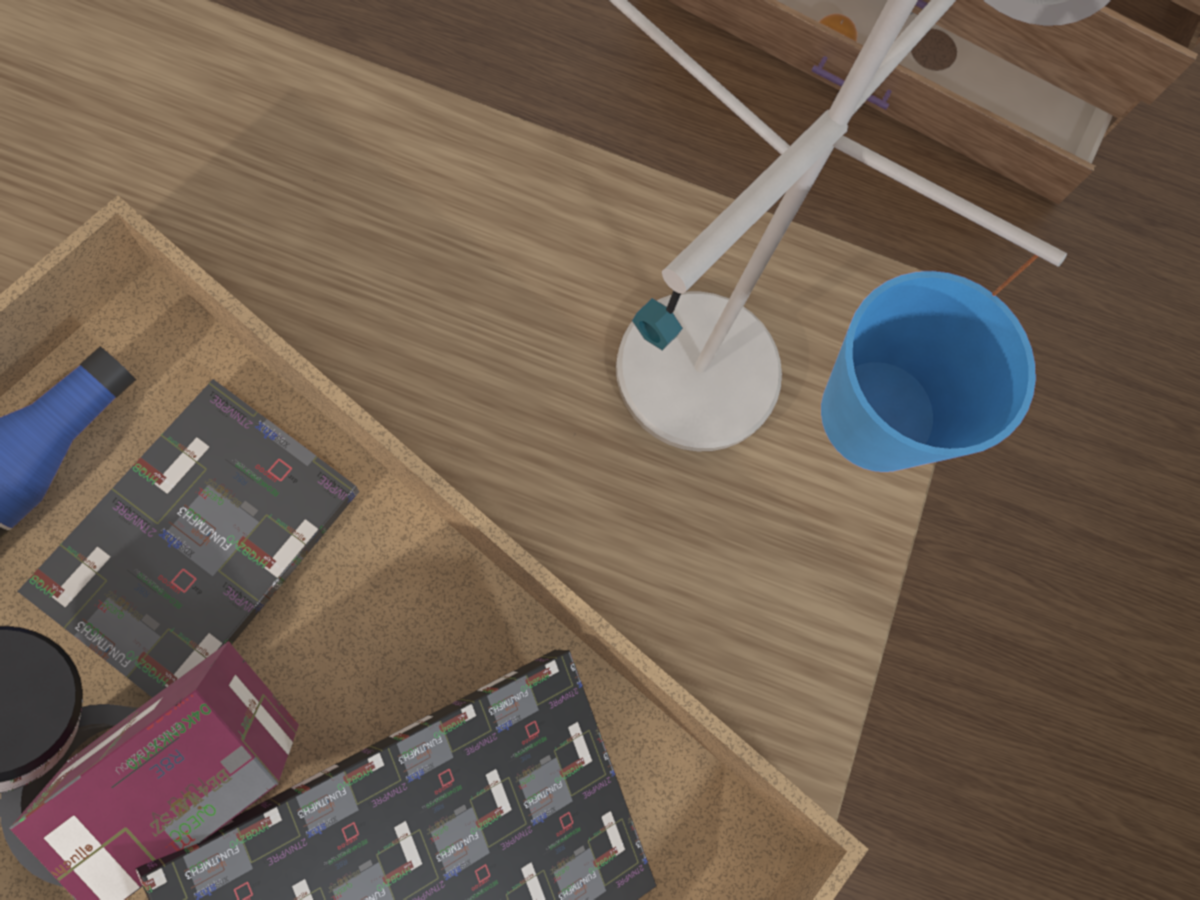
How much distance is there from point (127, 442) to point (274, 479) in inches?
4.11

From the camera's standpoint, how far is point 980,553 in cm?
165.8

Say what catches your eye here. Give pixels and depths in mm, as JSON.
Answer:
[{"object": "book", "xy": [190, 541], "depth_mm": 660}]

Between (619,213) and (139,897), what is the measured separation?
54.5 centimetres

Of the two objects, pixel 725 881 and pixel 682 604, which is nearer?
pixel 725 881

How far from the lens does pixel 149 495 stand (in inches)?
26.19

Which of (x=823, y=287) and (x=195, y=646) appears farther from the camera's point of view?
(x=823, y=287)

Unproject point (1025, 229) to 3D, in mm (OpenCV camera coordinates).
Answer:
(739, -383, 1828)

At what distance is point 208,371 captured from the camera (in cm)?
70.8

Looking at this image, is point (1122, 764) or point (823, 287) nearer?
point (823, 287)

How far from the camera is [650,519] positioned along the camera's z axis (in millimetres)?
714

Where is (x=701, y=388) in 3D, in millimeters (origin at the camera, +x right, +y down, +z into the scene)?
(70, -43, 729)

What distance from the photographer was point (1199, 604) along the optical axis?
1.671 metres

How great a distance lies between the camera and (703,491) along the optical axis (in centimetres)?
72.3

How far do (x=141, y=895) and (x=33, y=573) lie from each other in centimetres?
20.4

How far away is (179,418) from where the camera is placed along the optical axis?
0.681 m

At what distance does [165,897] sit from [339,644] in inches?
7.92

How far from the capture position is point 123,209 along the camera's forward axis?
657mm
